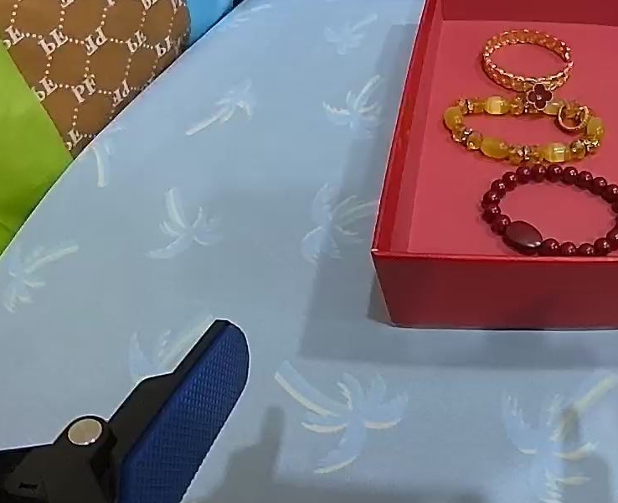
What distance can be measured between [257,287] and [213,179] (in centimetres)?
7.8

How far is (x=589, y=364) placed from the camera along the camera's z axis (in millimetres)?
169

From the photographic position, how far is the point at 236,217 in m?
0.257

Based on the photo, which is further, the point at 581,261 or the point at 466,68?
the point at 466,68

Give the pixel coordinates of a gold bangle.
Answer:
[526,56]

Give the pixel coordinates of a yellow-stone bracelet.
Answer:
(524,132)

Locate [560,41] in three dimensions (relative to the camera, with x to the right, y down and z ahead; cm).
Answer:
(15.2, -12.9, 27.1)

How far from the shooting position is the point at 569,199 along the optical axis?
21.3cm

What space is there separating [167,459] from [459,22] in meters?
0.330

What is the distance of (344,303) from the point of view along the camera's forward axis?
0.215 metres

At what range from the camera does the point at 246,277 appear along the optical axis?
0.235 m

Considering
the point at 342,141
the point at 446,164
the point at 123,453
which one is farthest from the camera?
the point at 342,141

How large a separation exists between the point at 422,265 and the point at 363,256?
0.223 ft

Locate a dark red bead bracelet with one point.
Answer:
(558, 211)

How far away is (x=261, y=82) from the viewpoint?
32.6cm

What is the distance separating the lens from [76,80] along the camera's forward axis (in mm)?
292

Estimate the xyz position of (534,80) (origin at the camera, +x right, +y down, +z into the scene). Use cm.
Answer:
(12.3, -9.5, 25.4)

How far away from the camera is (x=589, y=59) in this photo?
26.9 centimetres

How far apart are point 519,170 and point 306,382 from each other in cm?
13.6

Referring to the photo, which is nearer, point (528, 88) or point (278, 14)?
point (528, 88)
